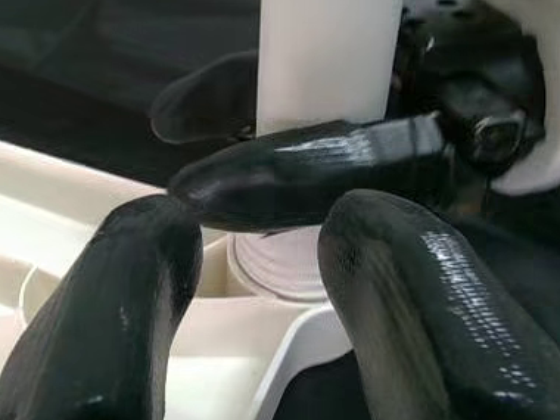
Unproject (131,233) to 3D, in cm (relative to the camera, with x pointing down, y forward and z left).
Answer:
(0.3, 8.0, 2.0)

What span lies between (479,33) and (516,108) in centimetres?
2.4

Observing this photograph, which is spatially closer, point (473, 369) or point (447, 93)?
point (473, 369)

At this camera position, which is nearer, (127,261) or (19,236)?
(127,261)

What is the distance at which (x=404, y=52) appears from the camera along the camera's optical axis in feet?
0.590

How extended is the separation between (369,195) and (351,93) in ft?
0.271

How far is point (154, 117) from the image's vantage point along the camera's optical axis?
212mm

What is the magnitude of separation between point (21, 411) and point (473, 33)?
161 millimetres

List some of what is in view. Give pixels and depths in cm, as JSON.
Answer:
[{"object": "socket collar", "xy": [282, 264], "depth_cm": 18.4}]

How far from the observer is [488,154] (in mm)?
175

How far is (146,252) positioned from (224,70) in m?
0.132

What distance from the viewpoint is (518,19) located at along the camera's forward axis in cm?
17.8

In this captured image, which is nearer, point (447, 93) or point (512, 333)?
point (512, 333)

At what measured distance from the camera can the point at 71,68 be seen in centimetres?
33.4

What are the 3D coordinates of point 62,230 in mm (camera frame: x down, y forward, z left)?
(8, 225, 84)

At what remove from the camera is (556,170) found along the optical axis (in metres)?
0.190

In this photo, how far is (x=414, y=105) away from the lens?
0.598 ft

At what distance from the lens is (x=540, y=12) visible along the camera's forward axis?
0.561 feet
